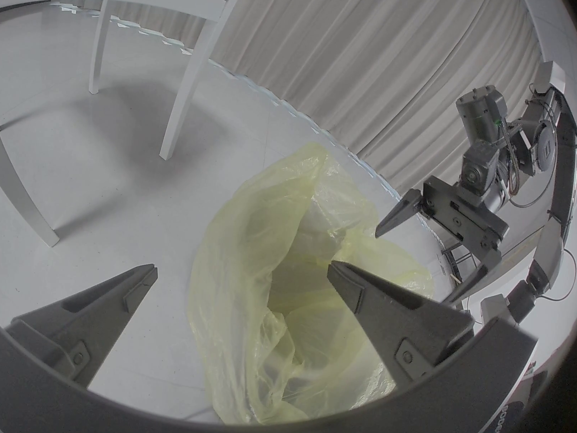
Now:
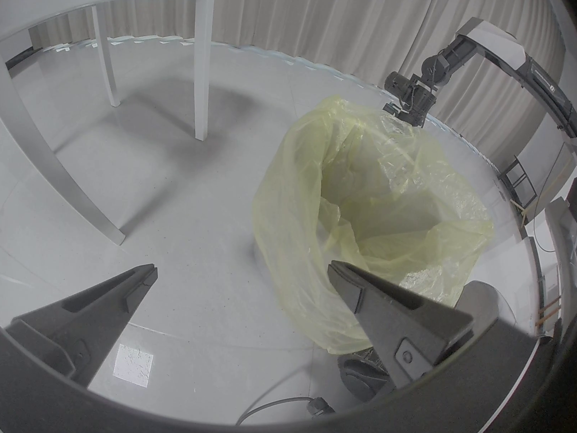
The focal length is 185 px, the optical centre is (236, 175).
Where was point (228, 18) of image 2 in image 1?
[233, 43]
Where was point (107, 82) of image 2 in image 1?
[93, 67]
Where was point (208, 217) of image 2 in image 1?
[148, 243]
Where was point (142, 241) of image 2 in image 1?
[75, 249]
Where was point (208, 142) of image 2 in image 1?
[171, 163]
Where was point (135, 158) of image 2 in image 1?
[92, 157]
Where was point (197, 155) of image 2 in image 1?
[155, 173]
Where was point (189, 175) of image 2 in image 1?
[141, 193]
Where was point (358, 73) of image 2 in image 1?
[333, 131]
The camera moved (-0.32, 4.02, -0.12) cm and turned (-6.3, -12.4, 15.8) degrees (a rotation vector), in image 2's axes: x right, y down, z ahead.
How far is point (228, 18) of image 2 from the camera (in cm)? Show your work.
In image 1: (233, 43)
Lens distortion: too large to triangulate
Estimated depth ≈ 101.6 cm
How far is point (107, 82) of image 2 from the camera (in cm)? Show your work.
In image 1: (93, 67)
Lens distortion: too large to triangulate
Estimated depth ≈ 49.2 cm
